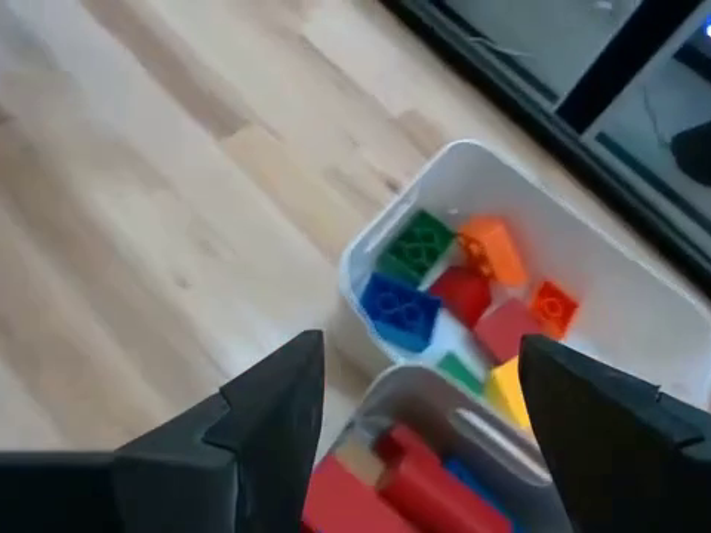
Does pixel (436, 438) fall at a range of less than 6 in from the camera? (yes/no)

No

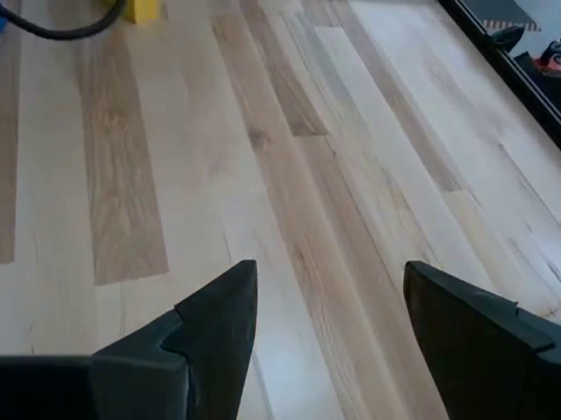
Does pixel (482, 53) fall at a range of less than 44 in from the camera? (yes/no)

Yes

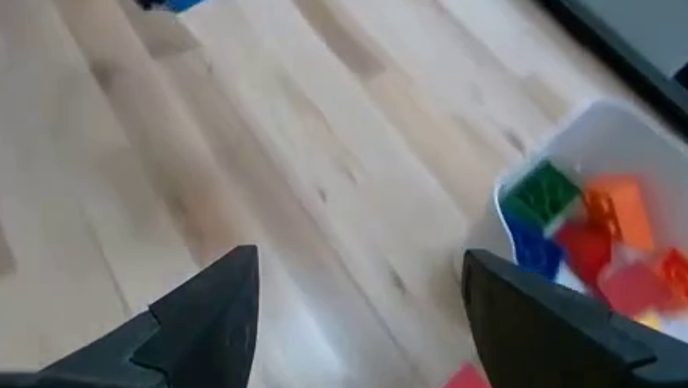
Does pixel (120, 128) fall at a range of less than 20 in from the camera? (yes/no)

Yes

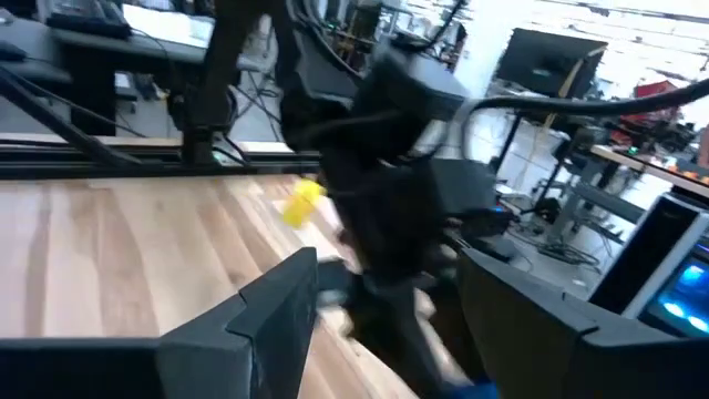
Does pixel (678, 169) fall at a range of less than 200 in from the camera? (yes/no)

Yes

